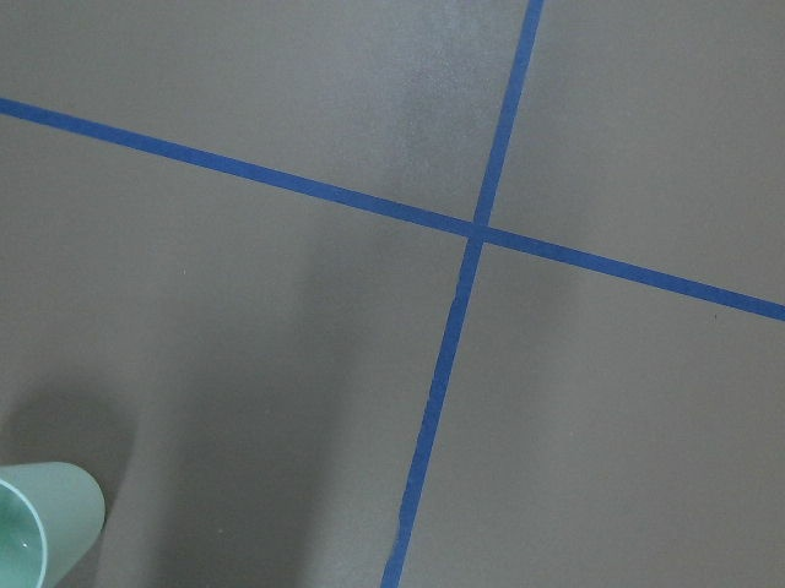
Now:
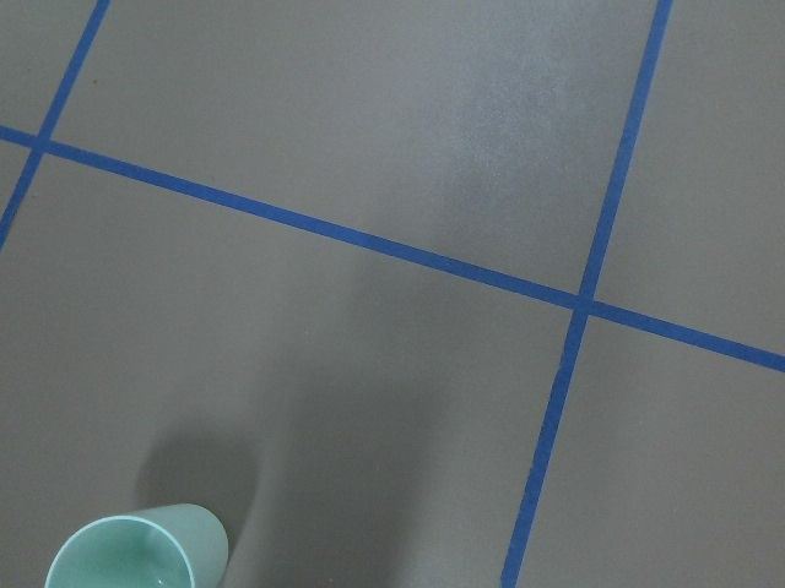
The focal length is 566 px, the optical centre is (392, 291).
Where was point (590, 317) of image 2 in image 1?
[485, 245]
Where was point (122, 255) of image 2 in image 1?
out of view
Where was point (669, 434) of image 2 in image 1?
[563, 358]
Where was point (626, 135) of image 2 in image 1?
[519, 56]
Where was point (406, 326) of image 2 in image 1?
[294, 260]
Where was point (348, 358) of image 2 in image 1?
[233, 296]
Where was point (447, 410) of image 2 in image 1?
[339, 346]
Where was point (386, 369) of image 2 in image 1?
[274, 305]
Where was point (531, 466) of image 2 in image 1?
[427, 398]
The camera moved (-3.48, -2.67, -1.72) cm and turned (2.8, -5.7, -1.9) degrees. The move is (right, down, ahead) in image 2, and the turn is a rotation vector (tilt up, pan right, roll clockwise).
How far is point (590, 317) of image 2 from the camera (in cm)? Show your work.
Same point in image 1: (485, 245)
Lens distortion: small
With the camera's turn undone = (485, 245) rotated by (-2.8, 5.7, 1.9) degrees = (545, 276)
Disparity in x = 545 - 590 = -45 px
Pixels from centre = 545 - 392 = 153 px
Depth = (focal length × move right - pixels from centre × move ahead) / disparity = (566 × (-3.48) - 153 × (-1.72)) / (-45) = (-1969.68 - (-263.16)) / (-45) = -1706.52 / (-45) = 37.9 cm
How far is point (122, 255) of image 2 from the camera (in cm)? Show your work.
Same point in image 1: out of view, so can't triangulate
Depth ≈ 39.6 cm
